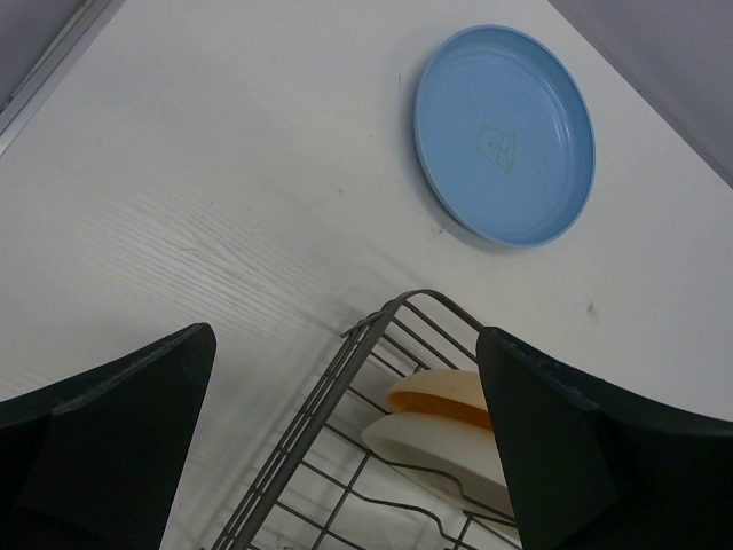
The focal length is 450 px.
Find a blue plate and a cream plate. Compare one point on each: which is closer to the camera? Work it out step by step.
Blue plate: at (504, 136), depth ≈ 41.7 cm
Cream plate: at (435, 453), depth ≈ 22.2 cm
Comparison: 22.2 < 41.7
Closer to the camera: cream plate
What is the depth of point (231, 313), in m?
0.316
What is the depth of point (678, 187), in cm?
52.1
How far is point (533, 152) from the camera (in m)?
0.428
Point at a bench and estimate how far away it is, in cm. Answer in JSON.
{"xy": [173, 172], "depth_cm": 30.7}
